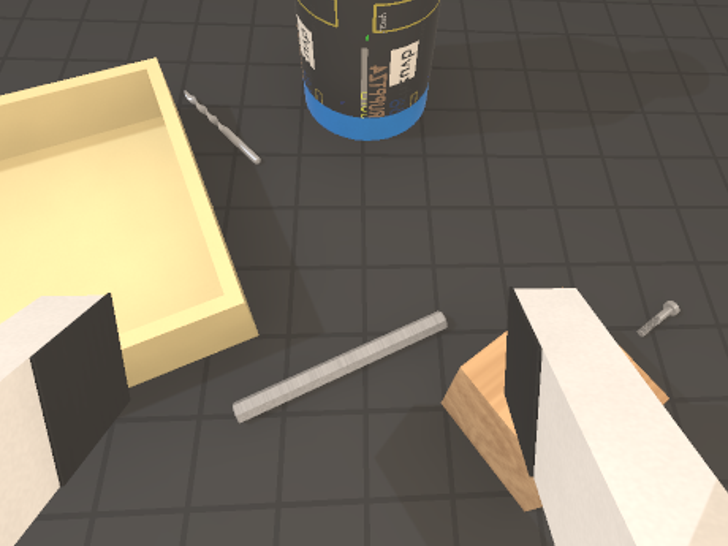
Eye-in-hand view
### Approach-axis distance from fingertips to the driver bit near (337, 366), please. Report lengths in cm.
7.2 cm

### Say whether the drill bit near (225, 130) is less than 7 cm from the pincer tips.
No

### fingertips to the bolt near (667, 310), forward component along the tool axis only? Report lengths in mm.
96 mm

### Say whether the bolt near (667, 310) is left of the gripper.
No

